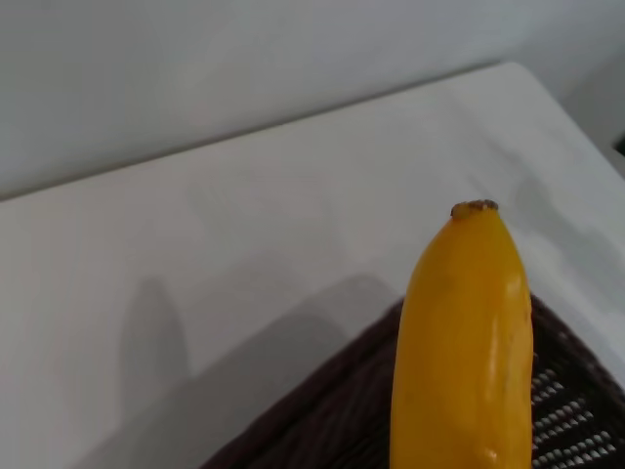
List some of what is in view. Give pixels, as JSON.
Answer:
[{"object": "table", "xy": [244, 224]}, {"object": "banana", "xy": [463, 343]}]

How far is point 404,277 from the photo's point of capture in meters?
0.505
